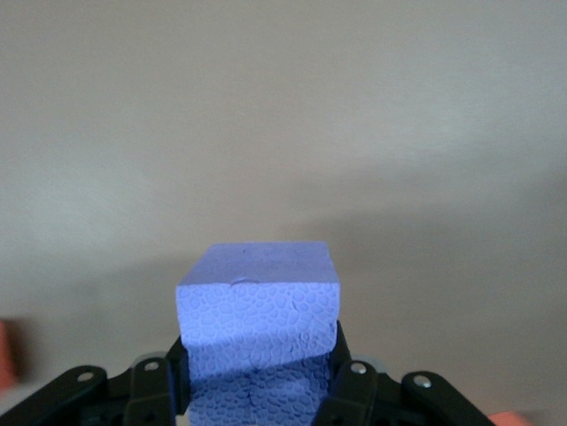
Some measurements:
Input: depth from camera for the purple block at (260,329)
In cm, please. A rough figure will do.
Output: About 12 centimetres.
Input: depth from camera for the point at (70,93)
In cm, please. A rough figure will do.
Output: About 30 centimetres.
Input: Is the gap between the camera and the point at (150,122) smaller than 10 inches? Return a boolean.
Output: False
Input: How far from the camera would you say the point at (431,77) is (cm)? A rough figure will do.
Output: About 33 centimetres.
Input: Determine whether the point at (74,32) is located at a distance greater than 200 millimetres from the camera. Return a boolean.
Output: True
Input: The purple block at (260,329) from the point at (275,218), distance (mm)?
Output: About 204 millimetres.
